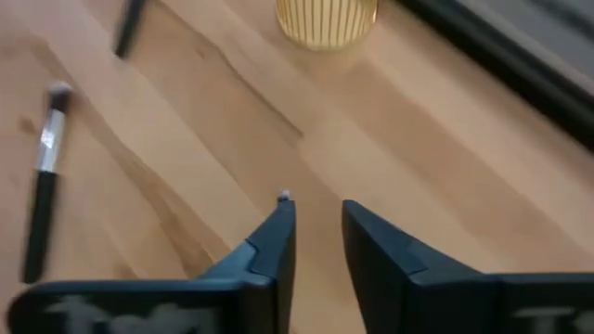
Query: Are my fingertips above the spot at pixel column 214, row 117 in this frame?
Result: No.
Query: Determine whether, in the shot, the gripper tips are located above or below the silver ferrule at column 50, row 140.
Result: In the shot, the gripper tips are below the silver ferrule at column 50, row 140.
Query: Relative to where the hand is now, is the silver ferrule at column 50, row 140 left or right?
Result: The silver ferrule at column 50, row 140? left.
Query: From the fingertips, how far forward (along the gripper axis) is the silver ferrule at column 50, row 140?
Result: Approximately 11.5 centimeters.
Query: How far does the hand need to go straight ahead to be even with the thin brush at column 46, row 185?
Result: The thin brush at column 46, row 185 is 9.3 centimeters ahead.
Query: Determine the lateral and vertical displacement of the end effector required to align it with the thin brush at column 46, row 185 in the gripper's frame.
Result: Move 18.4 centimeters to the left and 3.1 centimeters down.
